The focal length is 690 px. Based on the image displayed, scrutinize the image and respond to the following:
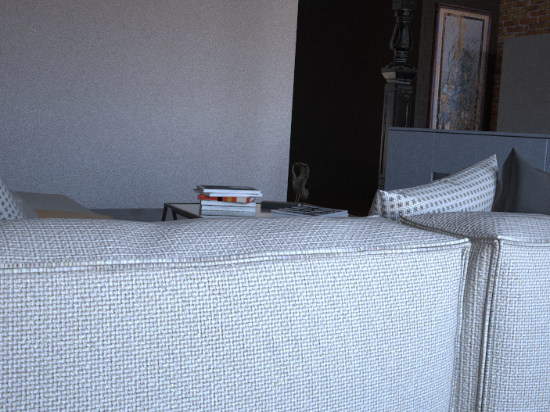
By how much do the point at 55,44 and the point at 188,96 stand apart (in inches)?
47.5

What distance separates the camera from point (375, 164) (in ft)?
26.5

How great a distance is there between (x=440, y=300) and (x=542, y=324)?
0.22 metres

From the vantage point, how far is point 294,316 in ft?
3.06

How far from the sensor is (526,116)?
657 cm

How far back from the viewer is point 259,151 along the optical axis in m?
6.65

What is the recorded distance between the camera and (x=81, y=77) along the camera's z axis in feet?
19.1

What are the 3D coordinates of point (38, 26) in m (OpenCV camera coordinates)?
(-1.91, -1.45, 5.61)

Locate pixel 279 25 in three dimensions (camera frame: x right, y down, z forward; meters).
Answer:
(0.05, -1.73, 6.58)

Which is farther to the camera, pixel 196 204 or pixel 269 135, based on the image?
pixel 269 135

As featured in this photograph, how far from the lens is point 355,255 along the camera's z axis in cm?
100

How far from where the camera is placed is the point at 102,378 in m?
0.81

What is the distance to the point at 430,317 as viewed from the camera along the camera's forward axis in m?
1.05

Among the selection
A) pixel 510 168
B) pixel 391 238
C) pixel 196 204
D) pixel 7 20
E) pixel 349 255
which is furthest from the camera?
pixel 7 20

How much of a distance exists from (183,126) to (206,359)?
5.53 meters

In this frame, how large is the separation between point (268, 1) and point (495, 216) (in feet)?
18.5

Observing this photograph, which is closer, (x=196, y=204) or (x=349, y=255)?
(x=349, y=255)

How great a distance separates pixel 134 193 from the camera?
20.2 ft

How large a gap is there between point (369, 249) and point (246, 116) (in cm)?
562

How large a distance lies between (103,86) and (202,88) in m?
0.89

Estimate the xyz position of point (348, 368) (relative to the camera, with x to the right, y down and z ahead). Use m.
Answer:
(0.10, 0.23, 0.97)

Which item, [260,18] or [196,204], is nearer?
[196,204]

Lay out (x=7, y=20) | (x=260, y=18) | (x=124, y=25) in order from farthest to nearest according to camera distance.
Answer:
(x=260, y=18), (x=124, y=25), (x=7, y=20)
